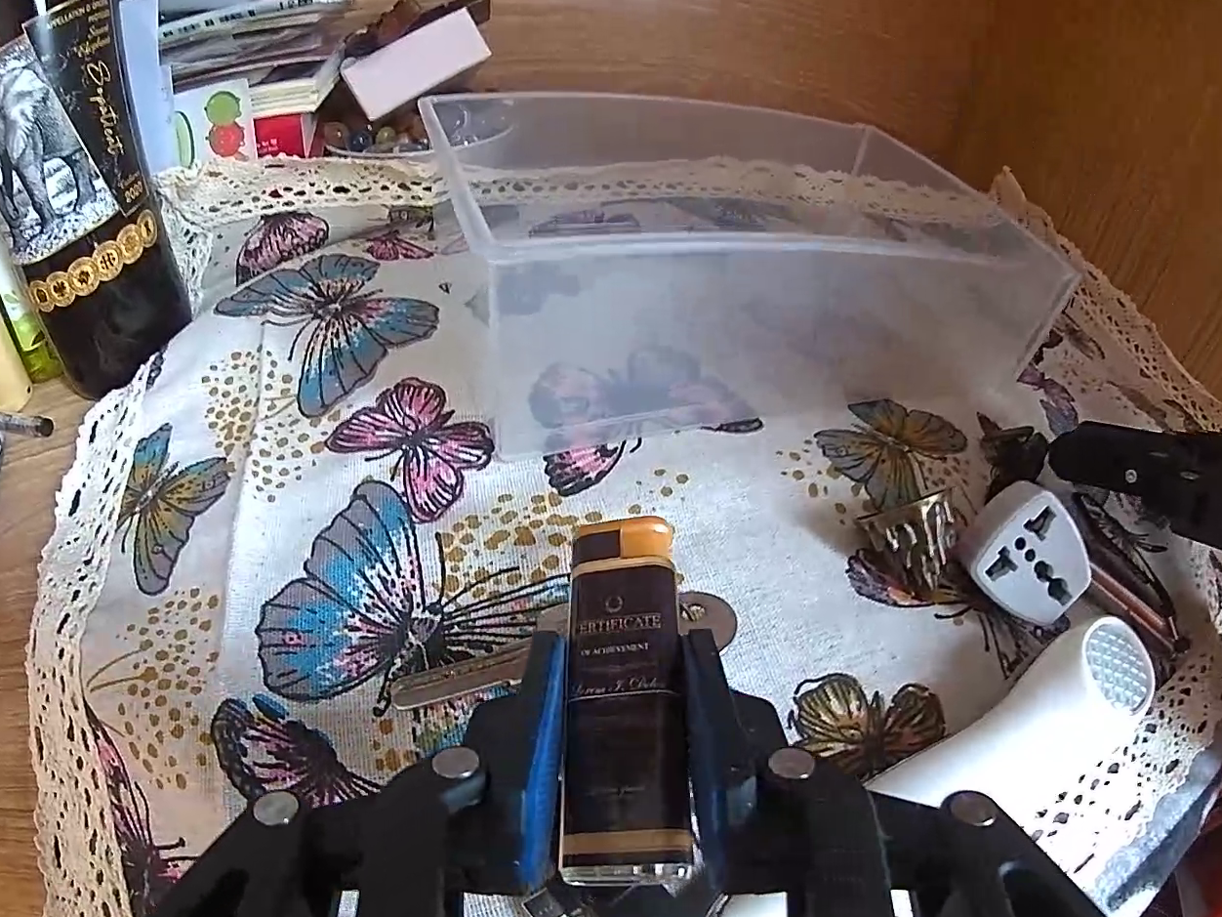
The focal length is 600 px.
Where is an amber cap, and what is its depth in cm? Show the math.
Position in the image: (644, 538)
Edge pixels: (573, 546), (672, 535)
Apparent size = √((672 − 573)² + (546 − 535)²) = 100 px
Physical size ≈ 2.1 cm
Depth = focal length × physical size ÷ apparent size = 600 × 2.1 ÷ 100 = 12.6 cm
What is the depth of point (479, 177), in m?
0.263
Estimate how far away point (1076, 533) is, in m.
0.149
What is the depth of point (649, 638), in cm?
10.8
